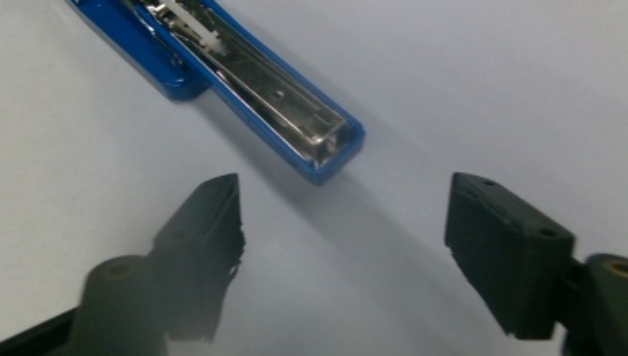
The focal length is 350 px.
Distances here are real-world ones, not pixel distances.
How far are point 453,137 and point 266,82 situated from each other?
81mm

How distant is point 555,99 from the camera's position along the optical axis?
152 mm

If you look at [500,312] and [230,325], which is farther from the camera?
[230,325]

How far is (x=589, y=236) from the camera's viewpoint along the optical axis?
129 millimetres

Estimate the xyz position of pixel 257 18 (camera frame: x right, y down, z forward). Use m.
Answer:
(-0.029, -0.082, 0.181)

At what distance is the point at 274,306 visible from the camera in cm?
12.7

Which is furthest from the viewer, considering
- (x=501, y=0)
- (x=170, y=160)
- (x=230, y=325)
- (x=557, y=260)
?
(x=501, y=0)

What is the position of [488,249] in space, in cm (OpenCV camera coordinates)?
(3.9, 1.6, 7.8)

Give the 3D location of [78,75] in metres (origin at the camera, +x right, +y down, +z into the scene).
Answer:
(-0.117, -0.051, 0.174)

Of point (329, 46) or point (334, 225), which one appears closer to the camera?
point (334, 225)

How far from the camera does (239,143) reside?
0.502ft

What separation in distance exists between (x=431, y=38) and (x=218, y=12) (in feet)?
0.33

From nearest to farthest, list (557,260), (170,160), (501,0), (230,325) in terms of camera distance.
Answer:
(557,260), (230,325), (170,160), (501,0)

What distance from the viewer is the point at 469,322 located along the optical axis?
4.75 inches

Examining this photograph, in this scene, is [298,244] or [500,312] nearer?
[500,312]

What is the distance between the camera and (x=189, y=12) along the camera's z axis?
5.52 inches

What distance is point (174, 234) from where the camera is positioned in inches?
2.71

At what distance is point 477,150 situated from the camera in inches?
5.72

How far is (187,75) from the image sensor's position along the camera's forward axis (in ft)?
0.51

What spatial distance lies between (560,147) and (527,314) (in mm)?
102

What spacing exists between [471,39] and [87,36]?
7.69 inches

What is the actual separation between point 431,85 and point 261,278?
0.11 meters
